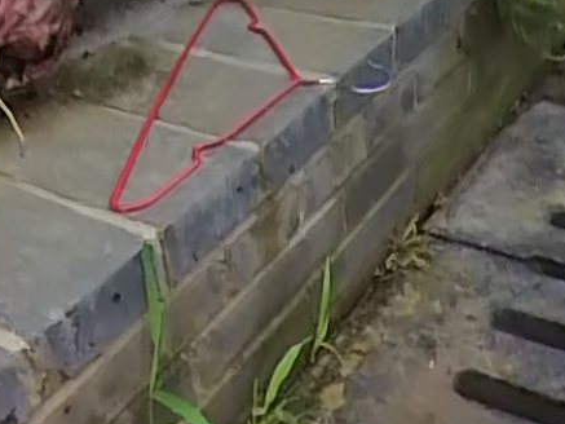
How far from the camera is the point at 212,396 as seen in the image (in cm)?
67.1

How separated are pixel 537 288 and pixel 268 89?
0.372 meters

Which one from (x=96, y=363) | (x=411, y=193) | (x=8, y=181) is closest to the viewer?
(x=96, y=363)

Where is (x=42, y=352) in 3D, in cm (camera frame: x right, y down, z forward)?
(-14.2, 8.3, 47.9)

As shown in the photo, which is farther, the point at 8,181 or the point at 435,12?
the point at 435,12

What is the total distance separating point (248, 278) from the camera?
67.6 centimetres

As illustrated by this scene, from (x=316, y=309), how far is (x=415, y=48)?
284mm

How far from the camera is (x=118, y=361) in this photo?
0.553m

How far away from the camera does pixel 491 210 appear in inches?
40.11

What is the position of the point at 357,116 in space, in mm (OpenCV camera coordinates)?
(69, -88, 760)

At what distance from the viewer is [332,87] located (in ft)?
2.289

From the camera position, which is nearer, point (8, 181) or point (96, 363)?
point (96, 363)

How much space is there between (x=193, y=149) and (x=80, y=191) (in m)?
0.088

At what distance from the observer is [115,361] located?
0.550 meters

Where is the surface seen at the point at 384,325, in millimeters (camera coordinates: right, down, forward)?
(106, 118, 852)

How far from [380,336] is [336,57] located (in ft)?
0.943

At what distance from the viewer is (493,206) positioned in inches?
40.41

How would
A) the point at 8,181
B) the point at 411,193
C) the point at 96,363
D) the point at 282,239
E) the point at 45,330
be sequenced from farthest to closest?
the point at 411,193
the point at 282,239
the point at 8,181
the point at 96,363
the point at 45,330

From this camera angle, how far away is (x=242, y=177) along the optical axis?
2.025 ft

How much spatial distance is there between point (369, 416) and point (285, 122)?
0.973 feet

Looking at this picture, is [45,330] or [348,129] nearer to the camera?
[45,330]

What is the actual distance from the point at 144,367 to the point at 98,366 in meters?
0.053

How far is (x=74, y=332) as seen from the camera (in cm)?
49.8
